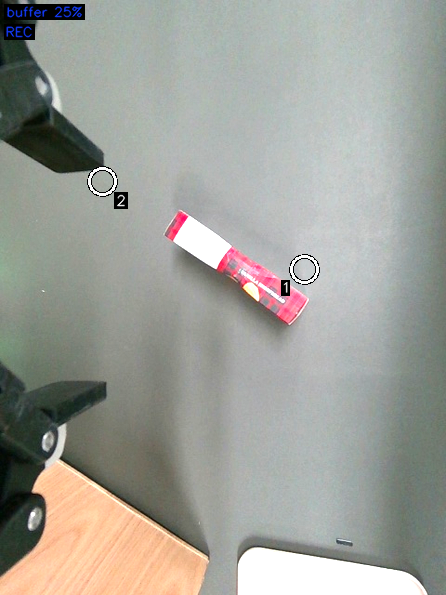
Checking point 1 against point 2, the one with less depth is point 1.
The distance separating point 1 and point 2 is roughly 37 cm.
